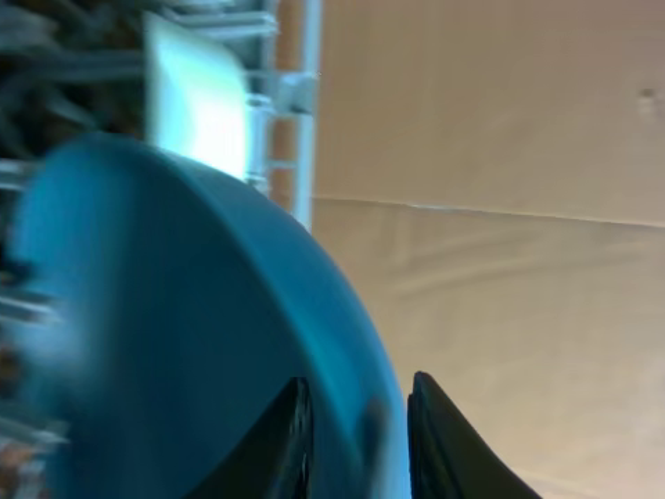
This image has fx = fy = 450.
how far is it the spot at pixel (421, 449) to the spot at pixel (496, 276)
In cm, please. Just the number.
41.1
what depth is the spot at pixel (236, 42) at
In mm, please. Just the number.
314
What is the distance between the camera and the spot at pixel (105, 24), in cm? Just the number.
25.9
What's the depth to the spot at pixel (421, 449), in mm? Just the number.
76
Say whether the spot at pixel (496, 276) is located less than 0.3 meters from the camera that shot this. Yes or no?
No
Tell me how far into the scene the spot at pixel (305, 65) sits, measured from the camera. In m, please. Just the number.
0.363
